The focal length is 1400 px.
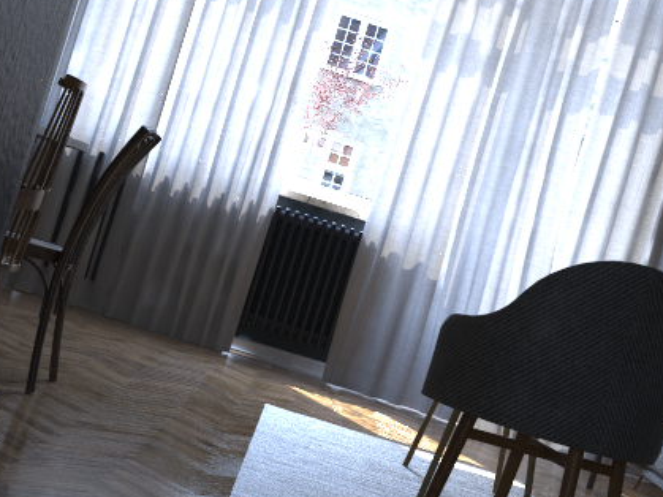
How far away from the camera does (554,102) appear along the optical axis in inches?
261

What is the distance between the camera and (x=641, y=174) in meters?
6.66

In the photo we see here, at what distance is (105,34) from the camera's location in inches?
263

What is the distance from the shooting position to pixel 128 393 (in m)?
4.51

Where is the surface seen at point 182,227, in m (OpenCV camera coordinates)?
(-0.70, -0.10, 6.64)

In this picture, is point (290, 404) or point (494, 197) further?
point (494, 197)

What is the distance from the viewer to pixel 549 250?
21.9 feet

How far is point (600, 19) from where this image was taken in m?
6.65

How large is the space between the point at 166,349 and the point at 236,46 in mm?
1509

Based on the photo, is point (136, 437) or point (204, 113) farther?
point (204, 113)

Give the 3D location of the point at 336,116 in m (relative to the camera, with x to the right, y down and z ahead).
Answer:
(0.02, -0.66, 6.98)

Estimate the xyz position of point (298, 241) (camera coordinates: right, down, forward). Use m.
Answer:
(-0.16, -0.03, 6.71)

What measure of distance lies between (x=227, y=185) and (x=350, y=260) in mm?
710

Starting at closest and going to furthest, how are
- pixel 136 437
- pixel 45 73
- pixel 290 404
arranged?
pixel 45 73 → pixel 136 437 → pixel 290 404

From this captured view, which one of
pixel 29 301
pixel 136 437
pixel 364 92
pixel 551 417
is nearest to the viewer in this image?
pixel 551 417

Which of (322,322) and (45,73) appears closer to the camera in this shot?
(45,73)

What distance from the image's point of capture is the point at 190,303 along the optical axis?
6.70m

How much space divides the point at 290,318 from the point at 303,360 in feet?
0.69

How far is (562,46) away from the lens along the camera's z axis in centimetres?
663

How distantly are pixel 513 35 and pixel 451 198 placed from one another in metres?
0.83

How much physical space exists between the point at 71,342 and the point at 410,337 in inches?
73.4

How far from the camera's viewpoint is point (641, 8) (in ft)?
21.9

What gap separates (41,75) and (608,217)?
18.6 ft
